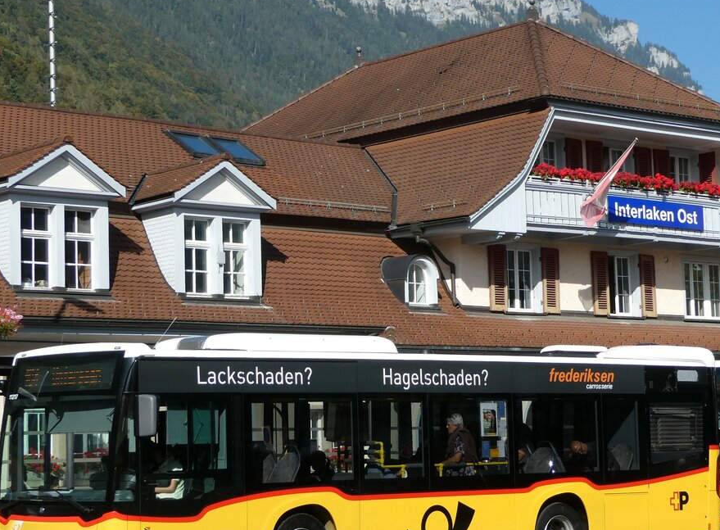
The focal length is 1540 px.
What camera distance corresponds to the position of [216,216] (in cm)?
2916

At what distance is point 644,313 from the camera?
120ft

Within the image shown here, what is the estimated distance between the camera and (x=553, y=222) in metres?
33.4

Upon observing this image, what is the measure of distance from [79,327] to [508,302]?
11.2 m

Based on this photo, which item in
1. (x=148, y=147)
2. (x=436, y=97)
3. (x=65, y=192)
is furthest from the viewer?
(x=436, y=97)

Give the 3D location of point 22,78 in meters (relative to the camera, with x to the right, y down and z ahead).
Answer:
(-16.42, -9.09, 74.71)

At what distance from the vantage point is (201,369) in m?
16.4

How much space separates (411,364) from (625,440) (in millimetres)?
3816

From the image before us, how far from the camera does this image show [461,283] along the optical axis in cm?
3308

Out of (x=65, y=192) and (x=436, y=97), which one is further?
(x=436, y=97)

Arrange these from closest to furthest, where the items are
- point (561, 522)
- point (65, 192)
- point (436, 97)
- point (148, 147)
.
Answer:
point (561, 522) < point (65, 192) < point (148, 147) < point (436, 97)

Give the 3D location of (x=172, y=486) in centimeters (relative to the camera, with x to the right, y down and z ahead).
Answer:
(-195, 230, 1594)

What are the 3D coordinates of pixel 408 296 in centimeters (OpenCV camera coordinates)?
(102, 66, 3235)

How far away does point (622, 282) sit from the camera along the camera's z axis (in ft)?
120

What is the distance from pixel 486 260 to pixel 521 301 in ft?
4.68

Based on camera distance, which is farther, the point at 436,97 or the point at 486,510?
the point at 436,97

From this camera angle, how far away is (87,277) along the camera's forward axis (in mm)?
27219

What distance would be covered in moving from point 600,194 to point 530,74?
3.47m

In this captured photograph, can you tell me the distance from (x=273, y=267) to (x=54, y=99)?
11281 mm

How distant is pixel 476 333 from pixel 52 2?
16.8m

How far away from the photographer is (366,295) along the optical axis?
103ft

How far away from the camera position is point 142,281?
2804 centimetres

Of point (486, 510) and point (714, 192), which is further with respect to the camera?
point (714, 192)
